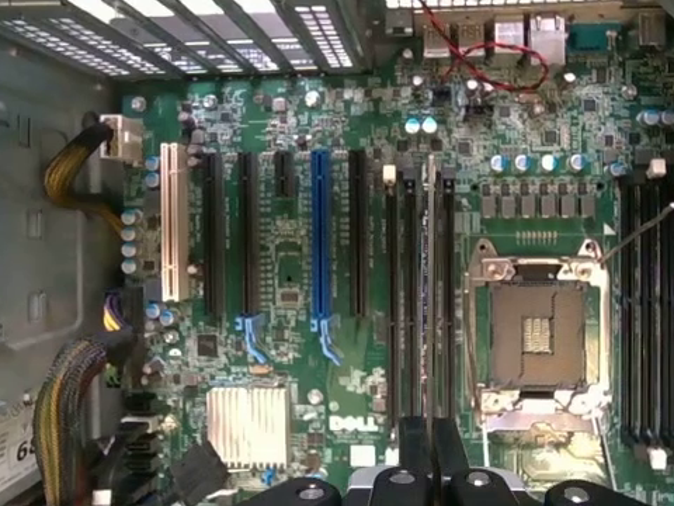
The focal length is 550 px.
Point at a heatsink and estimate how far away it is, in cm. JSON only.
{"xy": [247, 422], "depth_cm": 30.2}
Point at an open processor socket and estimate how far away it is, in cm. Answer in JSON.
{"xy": [538, 338], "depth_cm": 29.8}
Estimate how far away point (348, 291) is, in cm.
30.8
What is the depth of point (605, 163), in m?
0.296
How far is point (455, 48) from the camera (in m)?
0.292
